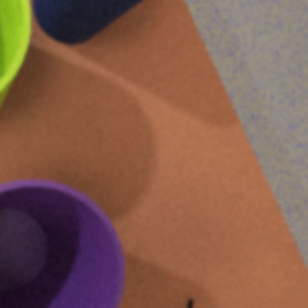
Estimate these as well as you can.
Operator: Compute the depth of pixel (135, 77) in camera coordinates.
A. 13.3 inches
B. 19.9 inches
C. 29.8 inches
D. 8.9 inches
Robot: A. 13.3 inches
Operator: From where the camera sits, does pixel (218, 196) lie nearer than the cup at (26, 278)?
A. No
B. Yes
Robot: A. No
Operator: From the camera, how far is pixel (231, 214)?
A. 6.9 inches
B. 30.0 inches
C. 14.4 inches
Robot: C. 14.4 inches
Operator: Depth to pixel (195, 12), please.
A. 11.6 inches
B. 23.2 inches
C. 46.2 inches
Robot: C. 46.2 inches
